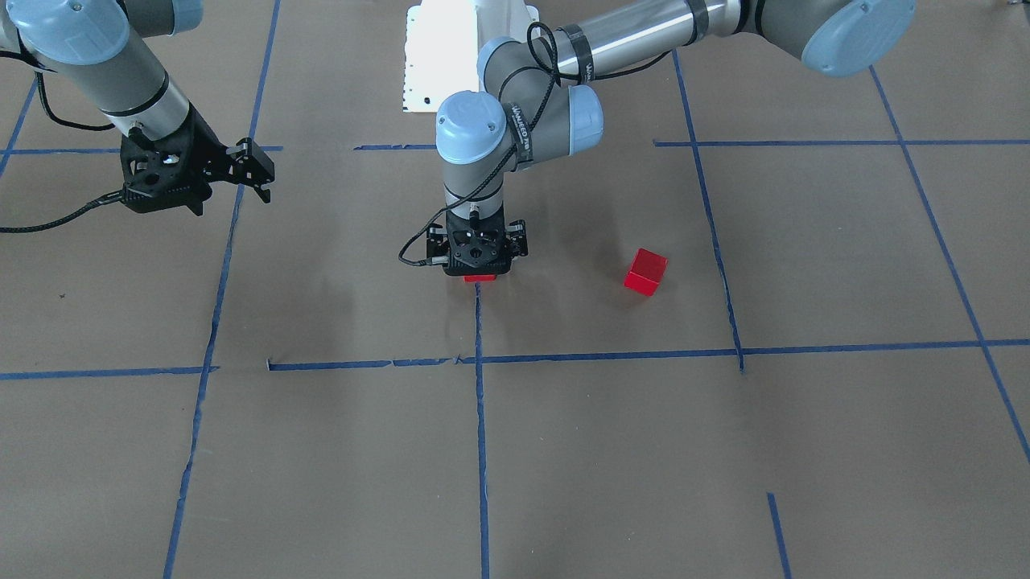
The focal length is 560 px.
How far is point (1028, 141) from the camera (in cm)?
106.6
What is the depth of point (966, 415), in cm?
83.5
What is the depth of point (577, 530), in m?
0.746
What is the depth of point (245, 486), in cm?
75.0
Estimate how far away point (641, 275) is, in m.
0.849
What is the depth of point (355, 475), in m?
0.760
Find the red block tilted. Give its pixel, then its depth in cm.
(644, 276), 84.9 cm
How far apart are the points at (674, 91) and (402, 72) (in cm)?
52.2
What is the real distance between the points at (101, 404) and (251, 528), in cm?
28.8
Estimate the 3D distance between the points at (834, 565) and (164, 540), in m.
0.883
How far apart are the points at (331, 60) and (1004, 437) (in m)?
1.287
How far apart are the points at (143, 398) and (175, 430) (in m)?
0.068
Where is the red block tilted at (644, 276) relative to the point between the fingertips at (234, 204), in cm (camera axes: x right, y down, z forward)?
57.9, 9.4, 9.5
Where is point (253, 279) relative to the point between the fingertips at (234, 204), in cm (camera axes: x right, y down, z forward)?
-3.2, 9.8, 12.3
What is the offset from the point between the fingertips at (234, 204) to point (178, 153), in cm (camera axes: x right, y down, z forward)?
2.5, -2.7, -16.6
